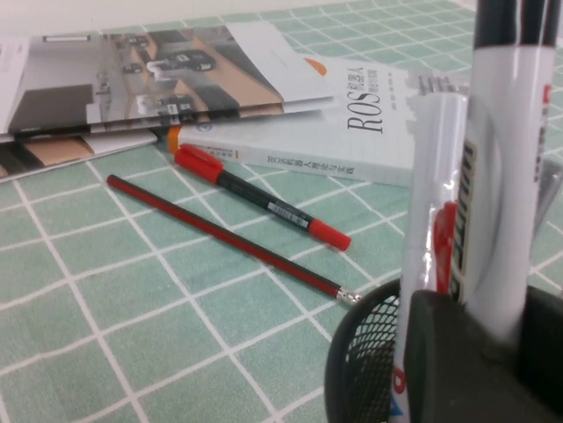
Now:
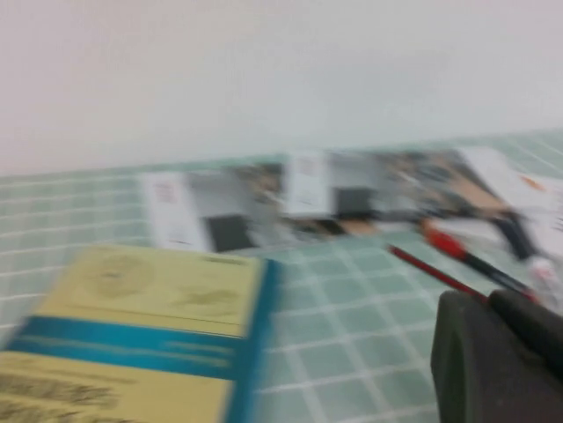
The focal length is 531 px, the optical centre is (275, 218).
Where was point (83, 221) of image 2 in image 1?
out of view
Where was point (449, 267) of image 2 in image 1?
[202, 201]
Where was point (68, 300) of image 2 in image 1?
out of view
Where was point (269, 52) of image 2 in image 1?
out of view
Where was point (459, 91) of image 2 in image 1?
out of view
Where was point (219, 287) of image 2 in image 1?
out of view
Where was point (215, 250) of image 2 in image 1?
out of view
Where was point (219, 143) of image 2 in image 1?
out of view
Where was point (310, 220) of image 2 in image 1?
out of view
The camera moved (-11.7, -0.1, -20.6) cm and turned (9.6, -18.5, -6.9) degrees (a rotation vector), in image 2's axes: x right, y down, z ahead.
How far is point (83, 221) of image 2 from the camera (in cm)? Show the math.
In image 1: out of view, so can't triangulate
Depth by eye: about 64.8 cm
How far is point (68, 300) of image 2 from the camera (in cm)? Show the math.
In image 1: out of view, so can't triangulate
Depth by eye: about 47.1 cm
